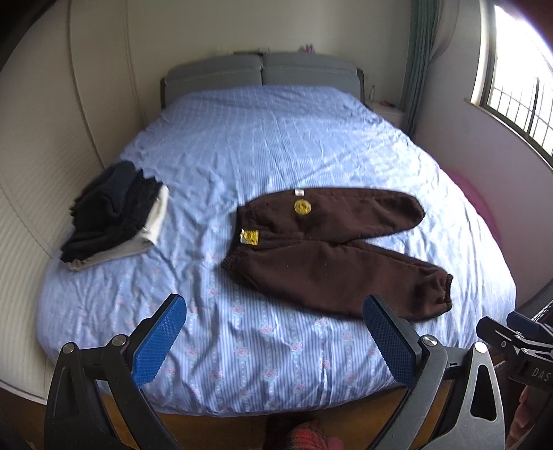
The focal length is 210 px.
Find the depth of the spot at pixel (450, 233). No need to be exact. Answer in a sentence.
From the lens, the spot at pixel (450, 233) is about 20 in away.

Is the separation between the blue striped bed seen at (242, 347) and the camera under 25 in?
Yes.

Distance from the blue striped bed seen at (242, 347) to the spot at pixel (438, 264)? No need to be exact. Answer in a sentence.
The spot at pixel (438, 264) and the blue striped bed seen at (242, 347) sit about 20 in from each other.

Say the depth of the spot at pixel (124, 315). No need to be exact. Answer in a sentence.
The estimated depth of the spot at pixel (124, 315) from the camera is 14 in.

Assess if the dark brown fleece pants seen at (332, 249) is at a larger distance from the camera than the spot at pixel (294, 382).
Yes.

Need depth of the spot at pixel (284, 318) from the camera. No need to be exact. Tell me briefly.
The depth of the spot at pixel (284, 318) is 15 in.

